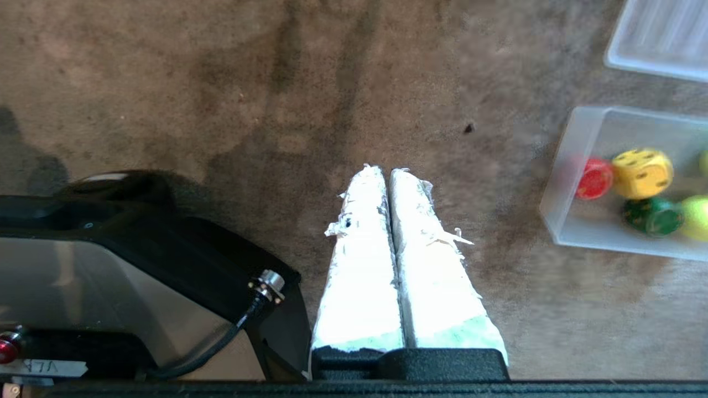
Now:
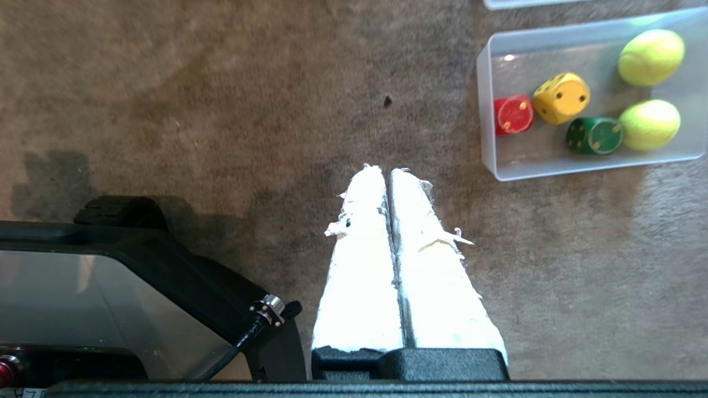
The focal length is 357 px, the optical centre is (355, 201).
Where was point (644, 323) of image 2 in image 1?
[618, 367]
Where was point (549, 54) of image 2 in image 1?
[644, 124]
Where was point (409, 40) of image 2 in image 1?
[512, 71]
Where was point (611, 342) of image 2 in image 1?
[584, 376]
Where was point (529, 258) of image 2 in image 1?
[545, 299]
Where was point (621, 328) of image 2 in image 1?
[598, 367]
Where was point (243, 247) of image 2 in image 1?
[281, 231]
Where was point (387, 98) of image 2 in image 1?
[470, 125]
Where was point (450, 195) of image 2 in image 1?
[496, 230]
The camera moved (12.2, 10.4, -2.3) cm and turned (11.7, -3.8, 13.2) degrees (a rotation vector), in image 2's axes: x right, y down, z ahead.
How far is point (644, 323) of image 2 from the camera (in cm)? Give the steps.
In image 1: (618, 367)
Lens distortion: small
Corrected for the turn = (618, 367) rotated by (-11.7, 3.8, -13.2) degrees = (736, 396)
Disparity in x = 736 − 644 = 92 px
Pixels from centre = 736 − 355 = 381 px
Depth = (focal length × move right − pixels from centre × move ahead) ÷ disparity = (357 × 12.2 − 381 × (-2.3)) ÷ 92 = (4355.4 − (-876.3)) ÷ 92 = 5231.7 ÷ 92 = 56.9 cm
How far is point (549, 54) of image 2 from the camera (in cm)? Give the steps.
In image 1: (644, 124)
Lens distortion: small
Corrected for the turn = (644, 124) rotated by (-11.7, 3.8, -13.2) degrees = (654, 128)
Disparity in x = 654 − 549 = 105 px
Pixels from centre = 654 − 355 = 299 px
Depth = (focal length × move right − pixels from centre × move ahead) ÷ disparity = (357 × 12.2 − 299 × (-2.3)) ÷ 105 = (4355.4 − (-687.7)) ÷ 105 = 5043.1 ÷ 105 = 48.0 cm
